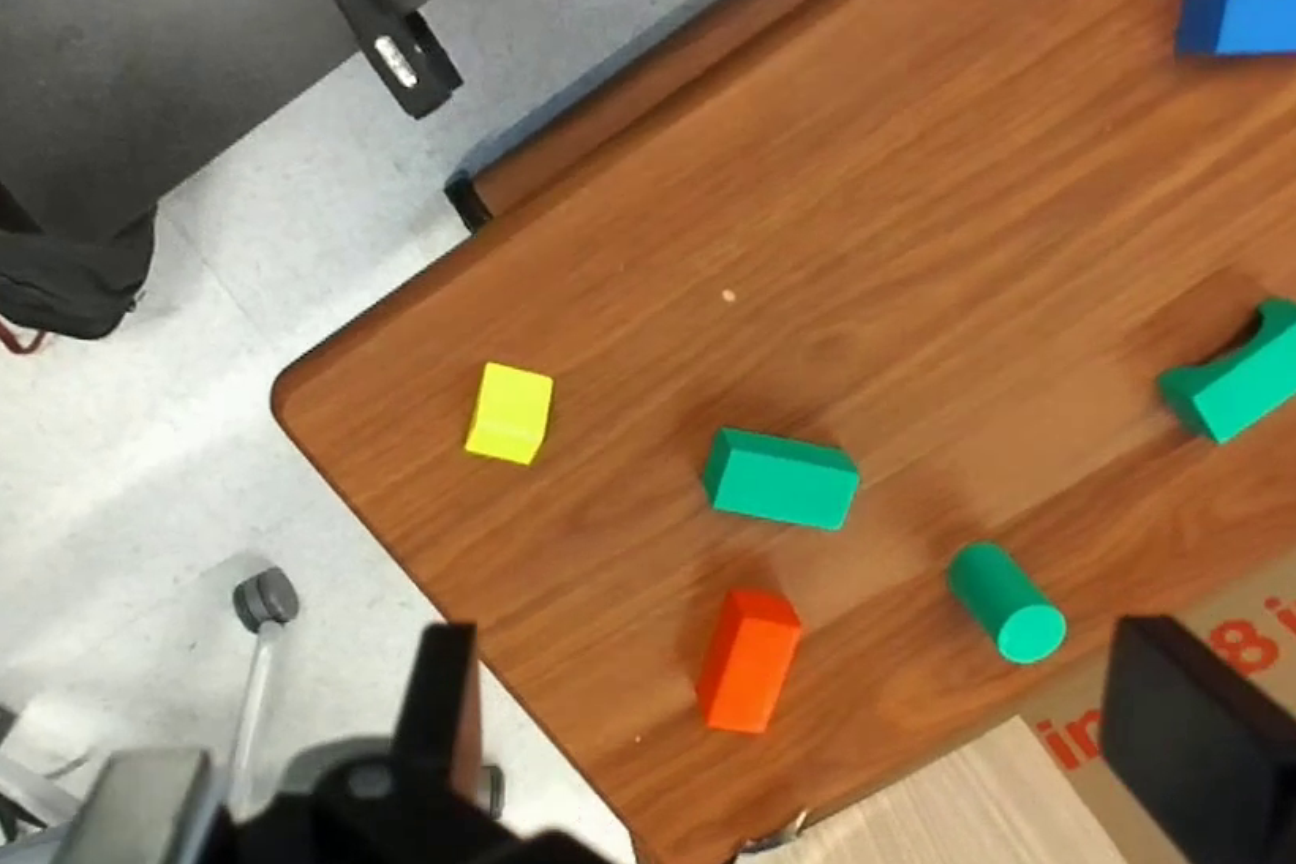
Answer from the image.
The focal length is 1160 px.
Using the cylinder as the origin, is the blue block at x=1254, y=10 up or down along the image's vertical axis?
up
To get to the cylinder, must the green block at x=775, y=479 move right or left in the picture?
right
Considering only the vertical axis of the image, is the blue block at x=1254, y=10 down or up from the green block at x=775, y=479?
up
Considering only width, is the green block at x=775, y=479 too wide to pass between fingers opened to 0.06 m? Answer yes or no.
no
